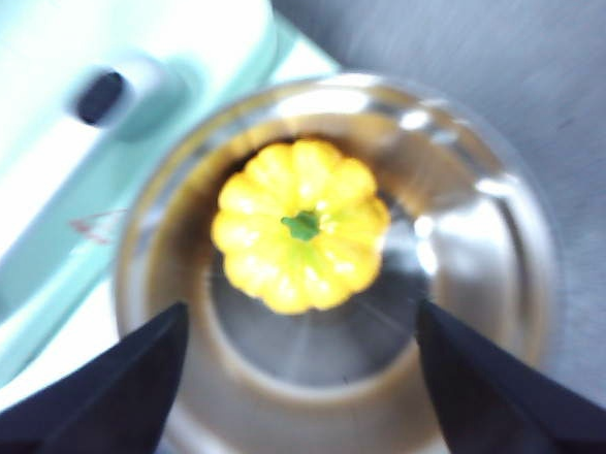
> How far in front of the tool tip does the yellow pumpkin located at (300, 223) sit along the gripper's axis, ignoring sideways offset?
About 6.9 centimetres, forward only.
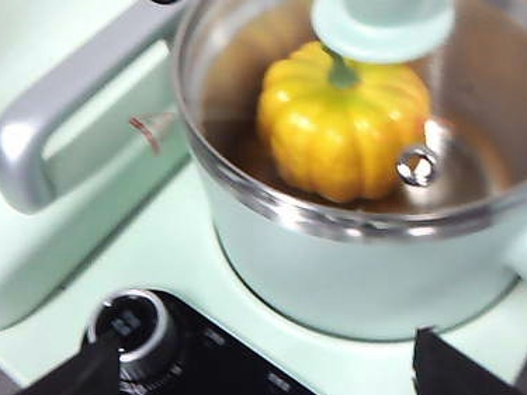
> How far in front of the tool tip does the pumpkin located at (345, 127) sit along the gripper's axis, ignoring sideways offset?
About 16.3 centimetres, forward only.
